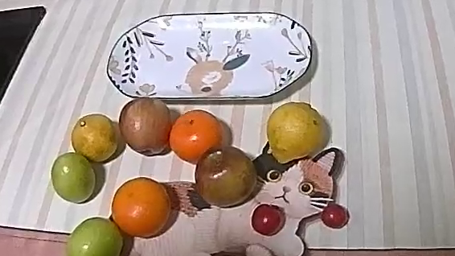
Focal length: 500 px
Input: Trimming the image from the bottom edge upward, which of the orange at (140, 208) or the yellow citrus stays visible longer?
(A) the orange (B) the yellow citrus
Output: (B)
Input: Someone told to hand over the right one of the reddish apple and the yellow citrus, as seen in this photo, gives the reddish apple. Was that wrong?
(A) no (B) yes
Output: (B)
Input: Sweeping your eyes right to left across the picture, which one do you see second, the reddish apple or the orange at (140, 208)?
(A) the orange (B) the reddish apple
Output: (A)
Input: If the photo were read like a map with north at the top, which of the reddish apple or the yellow citrus would be further south?
(A) the reddish apple (B) the yellow citrus
Output: (A)
Input: Reading across the image the way English is read, which one comes earlier, the yellow citrus or the orange at (140, 208)?
(A) the yellow citrus (B) the orange
Output: (B)
